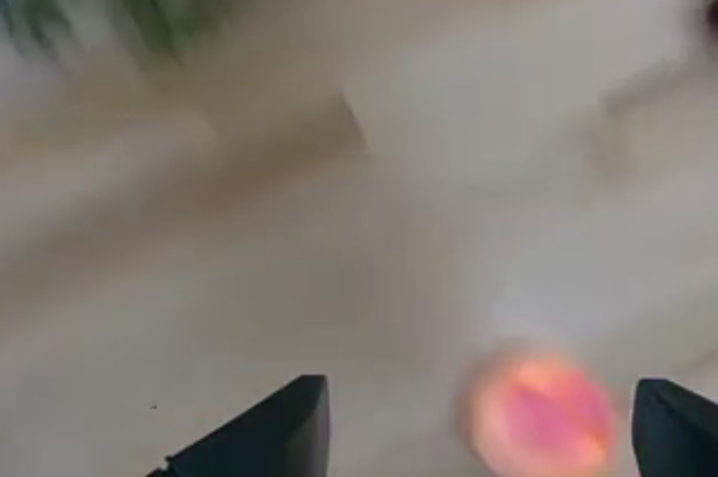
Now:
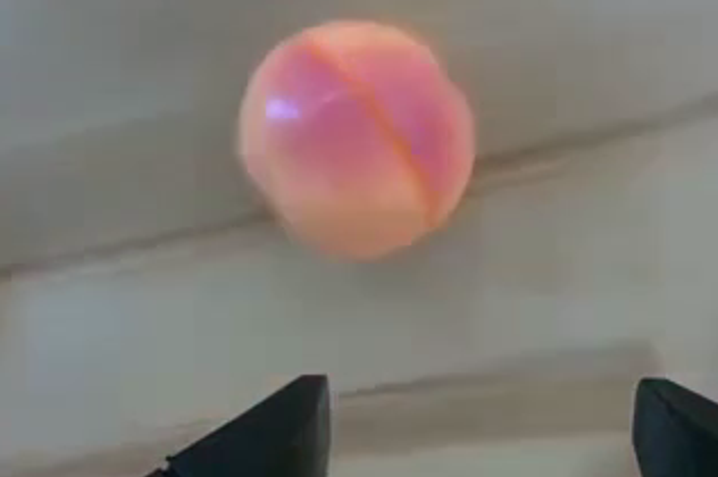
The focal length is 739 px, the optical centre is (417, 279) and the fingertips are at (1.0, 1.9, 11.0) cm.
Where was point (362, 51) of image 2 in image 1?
[551, 380]
